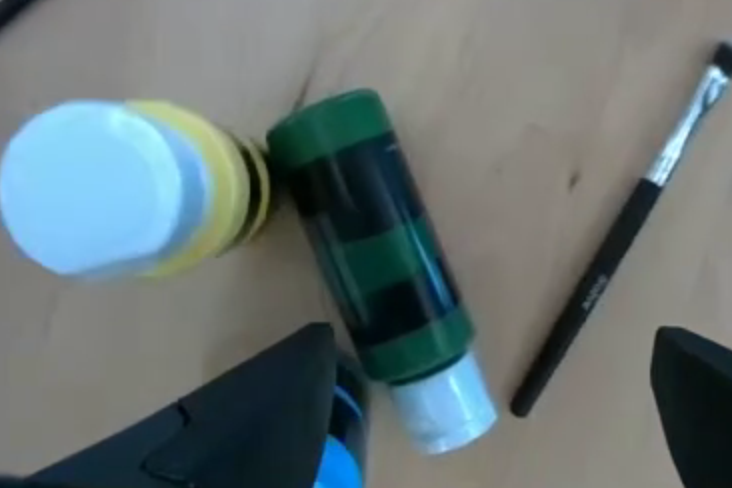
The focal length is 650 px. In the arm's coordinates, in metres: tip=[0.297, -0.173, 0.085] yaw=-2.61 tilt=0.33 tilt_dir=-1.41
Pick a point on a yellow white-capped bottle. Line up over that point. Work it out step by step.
Yellow white-capped bottle: at (117, 197)
Spot straight below the gripper: (442, 301)
Offset right in the image ≈ -0.058 m
Offset up in the image ≈ 0.026 m
Image right, in the arm's axes = (cos(yaw), sin(yaw)) = (cos(-2.61), sin(-2.61)) = (-0.862, -0.507)
Image up, in the arm's axes = (-sin(yaw), cos(yaw)) = (0.507, -0.862)
Move = offset right × image right + offset up × image up = -0.058 × (-0.862, -0.507) + 0.026 × (0.507, -0.862) = (0.063, 0.007) m
Goal = tip + move = (0.297, -0.173) + (0.063, 0.007) = (0.360, -0.166) m
Length of the move = √(0.063² + 0.007²) = 0.063 m
Lined up already (within 0.02 m)? 0.063 ≥ 0.02, so no
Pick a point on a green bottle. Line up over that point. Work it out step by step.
Green bottle: at (381, 255)
Spot straight below the gripper: (442, 301)
Offset right in the image ≈ -0.016 m
Offset up in the image ≈ 0.013 m
Image right, in the arm's axes = (cos(yaw), sin(yaw)) = (cos(-2.61), sin(-2.61)) = (-0.862, -0.507)
Image up, in the arm's axes = (-sin(yaw), cos(yaw)) = (0.507, -0.862)
Move = offset right × image right + offset up × image up = -0.016 × (-0.862, -0.507) + 0.013 × (0.507, -0.862) = (0.020, -0.003) m
Goal = tip + move = (0.297, -0.173) + (0.020, -0.003) = (0.317, -0.176) m
Length of the move = √(0.020² + (-0.003)²) = 0.02022 m
Lined up already (within 0.02 m)? 0.02022 ≥ 0.02, so no
